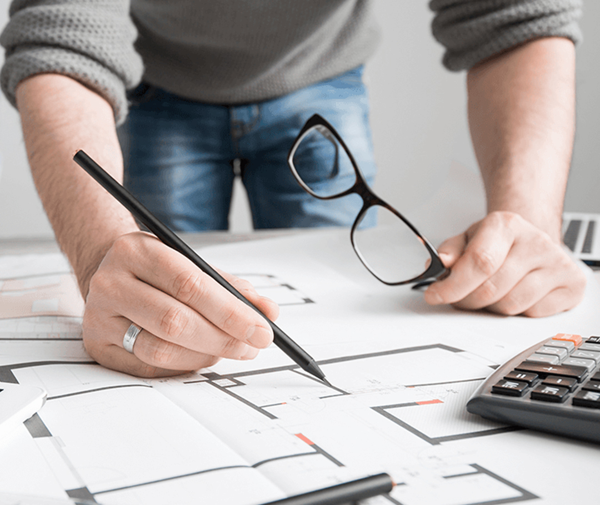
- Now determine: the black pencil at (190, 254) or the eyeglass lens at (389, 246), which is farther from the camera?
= eyeglass lens
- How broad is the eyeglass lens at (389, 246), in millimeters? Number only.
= 52
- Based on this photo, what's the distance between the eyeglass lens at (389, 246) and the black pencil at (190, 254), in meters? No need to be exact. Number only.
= 0.21
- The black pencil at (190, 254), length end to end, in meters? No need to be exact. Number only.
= 0.16
